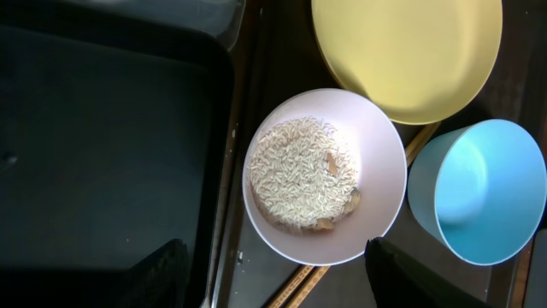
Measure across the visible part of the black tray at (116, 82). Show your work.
True span ≈ 17.2 cm
Opposite edges: (90, 269), (119, 17)
Apparent span = √((119 − 90)² + (269 − 17)²) = 254 px
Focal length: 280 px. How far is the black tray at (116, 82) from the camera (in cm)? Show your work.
Depth = focal length × true span ÷ apparent span = 280 × 17.2 ÷ 254 = 19.0 cm
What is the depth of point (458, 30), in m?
0.261
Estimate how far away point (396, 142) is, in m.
0.198
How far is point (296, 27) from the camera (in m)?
0.224
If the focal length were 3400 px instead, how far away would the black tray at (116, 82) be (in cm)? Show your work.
Depth = focal length × true span ÷ apparent span = 3400 × 17.2 ÷ 254 = 230.2 cm
